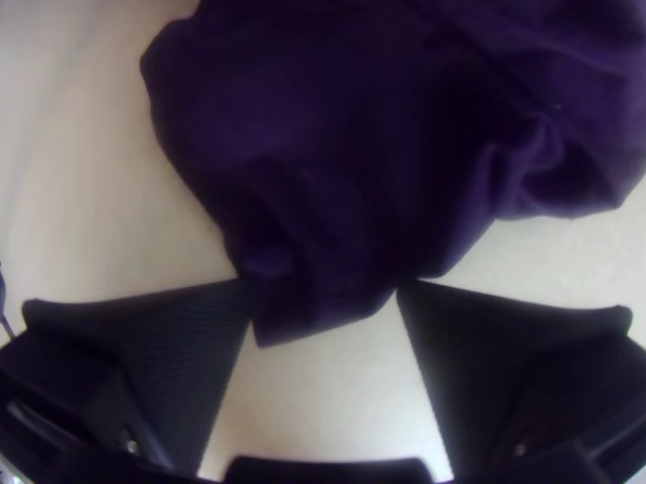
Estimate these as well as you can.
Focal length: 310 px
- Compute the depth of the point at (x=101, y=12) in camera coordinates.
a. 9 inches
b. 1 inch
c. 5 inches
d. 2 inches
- c.
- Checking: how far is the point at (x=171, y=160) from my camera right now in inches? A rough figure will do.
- 5 inches
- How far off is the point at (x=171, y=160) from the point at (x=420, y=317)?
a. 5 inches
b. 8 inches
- a.
